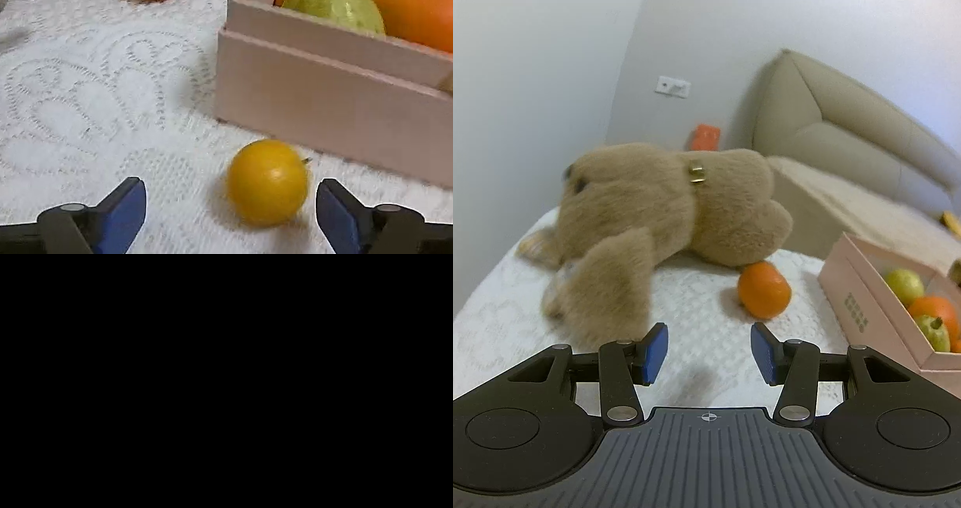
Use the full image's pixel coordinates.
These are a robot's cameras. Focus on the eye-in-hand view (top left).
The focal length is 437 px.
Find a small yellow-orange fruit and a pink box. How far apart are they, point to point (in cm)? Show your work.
Small yellow-orange fruit: at (267, 182), depth ≈ 15.4 cm
Pink box: at (411, 99), depth ≈ 16.7 cm
Gap across the image ≈ 6.8 cm
Depth gap = 16.7 - 15.4 = 1.3 cm
Total distance = √(gap across the image² + depth gap²) = √(6.8² + 1.3²) = 6.9 cm
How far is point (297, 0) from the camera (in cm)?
19.5
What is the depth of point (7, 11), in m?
0.29
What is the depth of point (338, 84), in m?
0.18
